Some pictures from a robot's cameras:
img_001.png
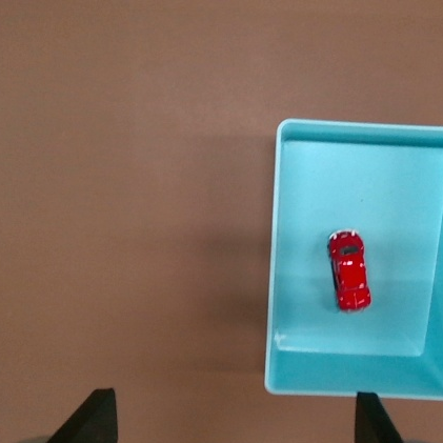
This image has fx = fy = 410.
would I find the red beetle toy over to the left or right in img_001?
right

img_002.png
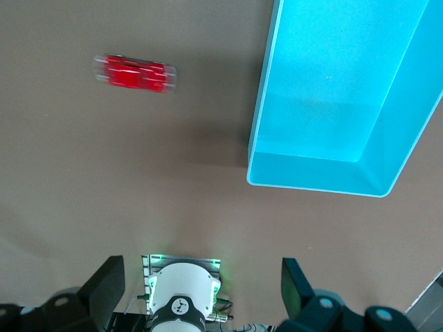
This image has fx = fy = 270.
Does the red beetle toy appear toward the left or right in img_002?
left

